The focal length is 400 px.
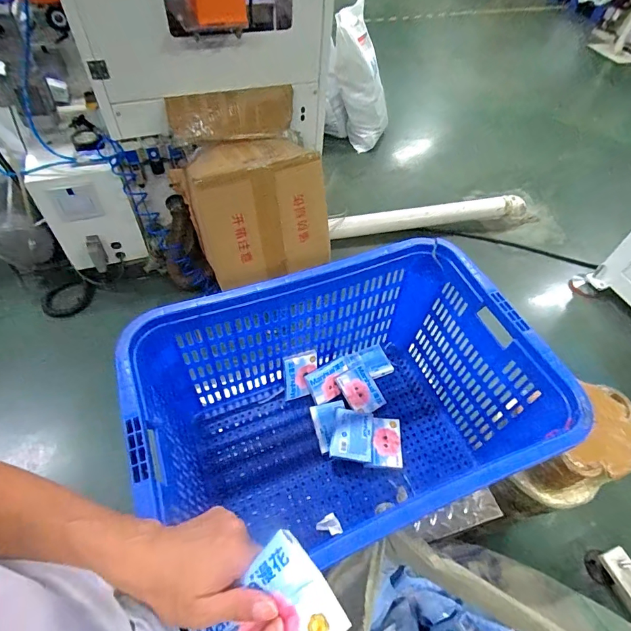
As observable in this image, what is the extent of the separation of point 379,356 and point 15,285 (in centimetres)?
227.1

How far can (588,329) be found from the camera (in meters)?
2.33

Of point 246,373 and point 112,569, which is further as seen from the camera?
point 246,373

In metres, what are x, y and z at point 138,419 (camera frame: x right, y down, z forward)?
(-0.286, 0.167, 0.641)

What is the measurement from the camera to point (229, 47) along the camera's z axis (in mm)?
1795

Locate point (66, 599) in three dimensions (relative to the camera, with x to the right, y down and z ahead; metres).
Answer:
(-0.237, 0.270, 0.378)

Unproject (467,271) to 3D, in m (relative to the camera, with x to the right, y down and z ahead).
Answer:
(0.348, -0.100, 0.907)

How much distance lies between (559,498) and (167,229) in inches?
80.39

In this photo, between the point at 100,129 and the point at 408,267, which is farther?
the point at 100,129

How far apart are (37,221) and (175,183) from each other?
78.0cm

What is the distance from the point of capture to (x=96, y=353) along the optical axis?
2308mm

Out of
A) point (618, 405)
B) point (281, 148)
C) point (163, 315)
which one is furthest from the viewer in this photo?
point (281, 148)

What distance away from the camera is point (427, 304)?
1063mm

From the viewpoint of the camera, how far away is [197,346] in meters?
0.87

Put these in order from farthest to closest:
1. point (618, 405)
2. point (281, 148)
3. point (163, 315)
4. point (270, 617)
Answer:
point (281, 148) → point (618, 405) → point (163, 315) → point (270, 617)

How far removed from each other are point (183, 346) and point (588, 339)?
234.2 centimetres

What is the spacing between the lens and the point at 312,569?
0.32m

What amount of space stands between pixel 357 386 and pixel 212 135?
4.960ft

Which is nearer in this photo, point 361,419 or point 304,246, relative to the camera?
point 361,419

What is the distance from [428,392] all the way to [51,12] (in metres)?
2.42

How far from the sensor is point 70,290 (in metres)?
2.23

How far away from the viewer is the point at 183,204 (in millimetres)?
2084

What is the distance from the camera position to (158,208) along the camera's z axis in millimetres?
2079
